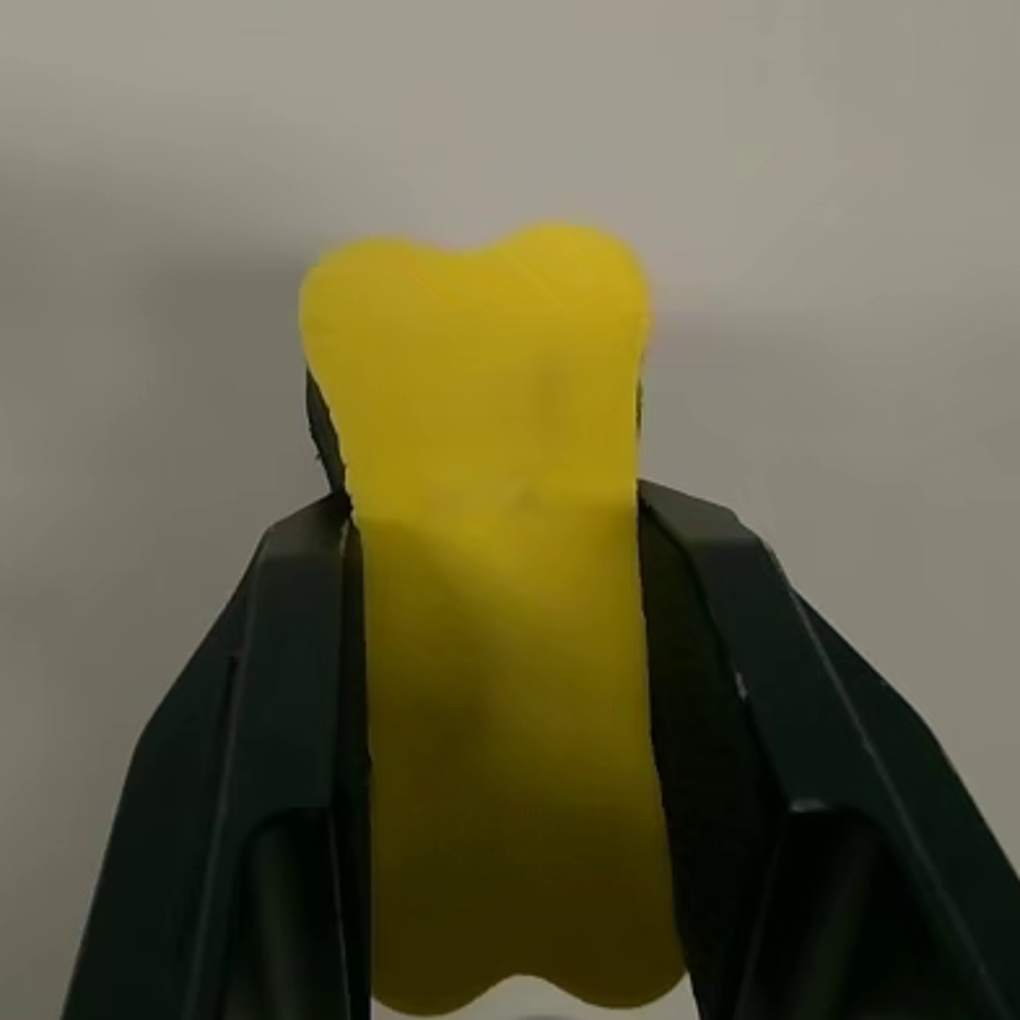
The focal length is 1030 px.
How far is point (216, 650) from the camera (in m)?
0.073
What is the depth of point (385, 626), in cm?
8.4
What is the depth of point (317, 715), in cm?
6.5
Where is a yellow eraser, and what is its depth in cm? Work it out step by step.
Location: (502, 593)
Endpoints: (472, 251), (509, 974)
Size in pixels = sqrt((509 - 472)^2 + (974 - 251)^2) = 724 px
True size ≈ 6.1 cm
Depth = focal length * true size / size in pixels = 1030 * 6.1 / 724 = 8.7 cm
